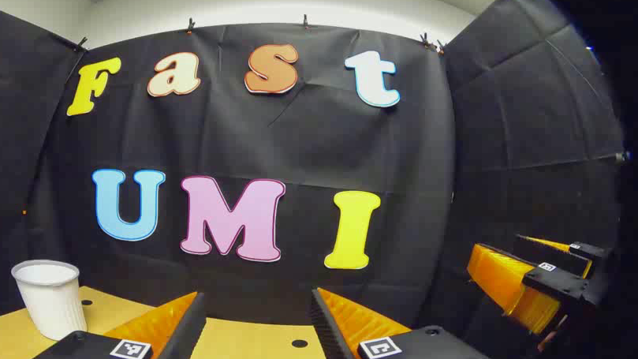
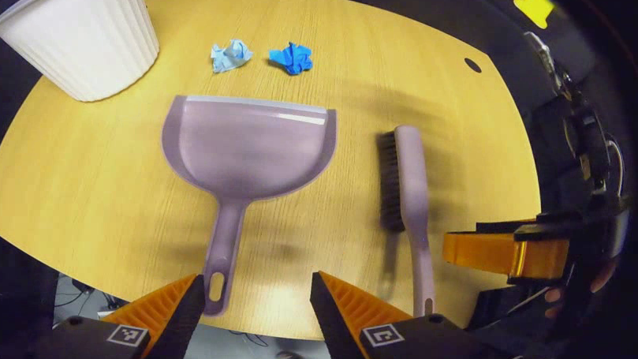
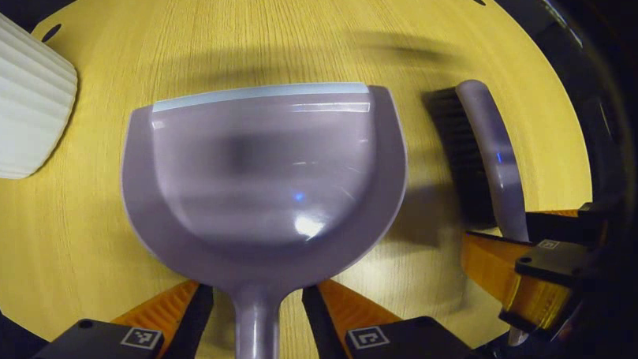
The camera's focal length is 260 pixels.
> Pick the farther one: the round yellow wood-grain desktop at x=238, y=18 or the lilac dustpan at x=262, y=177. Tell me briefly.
Farther: the round yellow wood-grain desktop
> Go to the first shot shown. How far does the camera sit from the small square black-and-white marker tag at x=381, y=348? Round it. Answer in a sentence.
The small square black-and-white marker tag at x=381, y=348 sits about 0.07 m away.
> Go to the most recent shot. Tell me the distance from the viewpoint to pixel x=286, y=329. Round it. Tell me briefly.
About 0.16 m.
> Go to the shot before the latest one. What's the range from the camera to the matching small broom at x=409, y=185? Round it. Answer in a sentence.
The camera is 0.27 m from the matching small broom at x=409, y=185.
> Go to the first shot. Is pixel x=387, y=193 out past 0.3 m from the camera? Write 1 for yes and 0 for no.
1
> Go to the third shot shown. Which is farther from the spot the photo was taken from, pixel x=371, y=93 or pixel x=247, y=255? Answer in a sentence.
Pixel x=371, y=93 is the farther one.
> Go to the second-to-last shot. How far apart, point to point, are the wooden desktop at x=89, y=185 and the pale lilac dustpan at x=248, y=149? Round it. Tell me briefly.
Estimated: 0.23 m.
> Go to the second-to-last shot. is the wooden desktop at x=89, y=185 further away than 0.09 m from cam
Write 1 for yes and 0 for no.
1
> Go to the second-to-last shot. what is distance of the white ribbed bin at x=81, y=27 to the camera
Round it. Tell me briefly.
Roughly 0.13 m.
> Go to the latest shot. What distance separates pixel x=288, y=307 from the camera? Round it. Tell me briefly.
Depth: 0.16 m.
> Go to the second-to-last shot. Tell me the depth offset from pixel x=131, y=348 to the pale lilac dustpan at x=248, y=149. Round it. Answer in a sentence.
That's about 0.26 m.
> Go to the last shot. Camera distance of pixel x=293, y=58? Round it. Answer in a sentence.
Pixel x=293, y=58 sits about 0.20 m away.
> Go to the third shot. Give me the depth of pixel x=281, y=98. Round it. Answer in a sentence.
Pixel x=281, y=98 sits about 0.15 m away.
